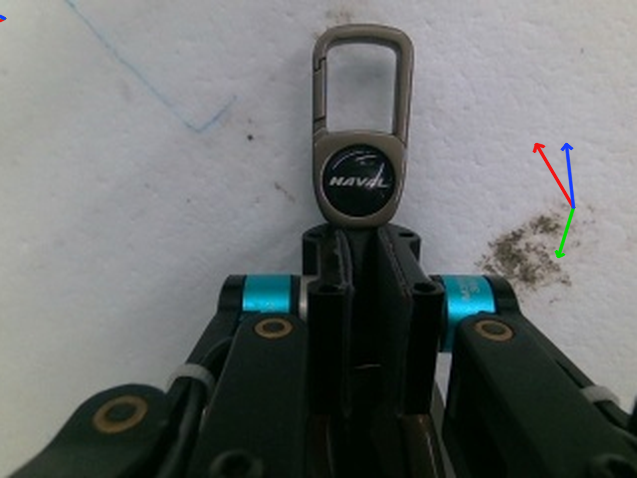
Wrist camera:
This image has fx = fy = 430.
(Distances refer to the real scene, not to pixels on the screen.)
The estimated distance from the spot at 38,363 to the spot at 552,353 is thirteen centimetres.
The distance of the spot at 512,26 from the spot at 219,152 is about eight centimetres.
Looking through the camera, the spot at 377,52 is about ten centimetres away.
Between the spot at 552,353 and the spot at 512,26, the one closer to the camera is the spot at 552,353.
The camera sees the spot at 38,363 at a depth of twelve centimetres.
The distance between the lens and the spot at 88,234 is eleven centimetres.
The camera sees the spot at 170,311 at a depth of twelve centimetres.
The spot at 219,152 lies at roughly eleven centimetres from the camera.
